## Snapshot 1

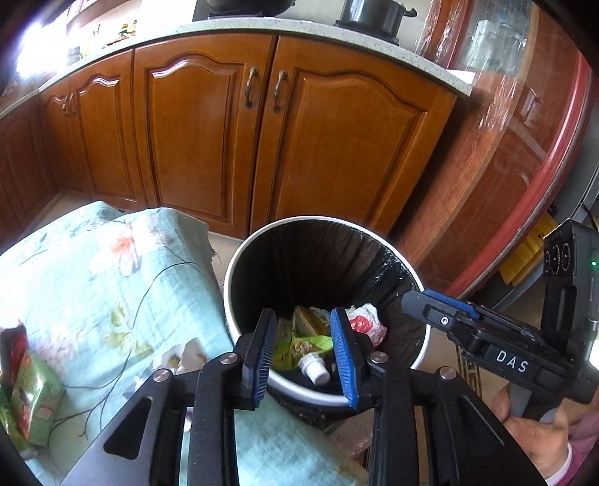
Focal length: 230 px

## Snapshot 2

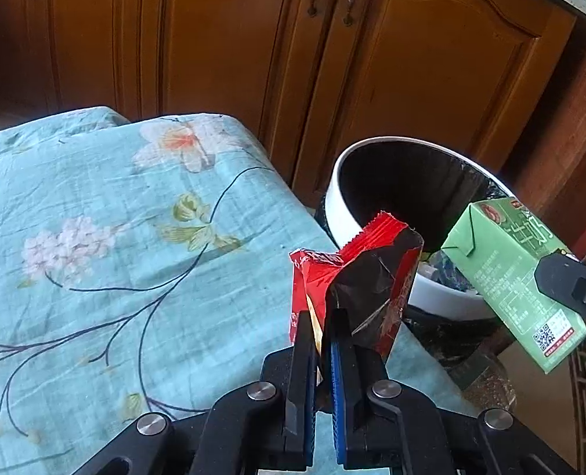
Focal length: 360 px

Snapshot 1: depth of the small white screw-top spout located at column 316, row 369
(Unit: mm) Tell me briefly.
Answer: It's about 201 mm away.
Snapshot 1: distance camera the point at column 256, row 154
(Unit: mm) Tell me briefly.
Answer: I'd estimate 583 mm.
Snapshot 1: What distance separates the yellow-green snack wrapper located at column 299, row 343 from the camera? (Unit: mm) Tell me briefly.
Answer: 234 mm, roughly.
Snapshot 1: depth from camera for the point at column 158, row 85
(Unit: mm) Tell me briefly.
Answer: The camera is 423 mm from the point at column 158, row 85.
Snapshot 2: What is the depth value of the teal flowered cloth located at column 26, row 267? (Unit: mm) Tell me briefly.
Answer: Roughly 216 mm.
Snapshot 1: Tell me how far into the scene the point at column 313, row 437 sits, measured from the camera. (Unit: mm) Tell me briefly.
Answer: 137 mm, roughly.
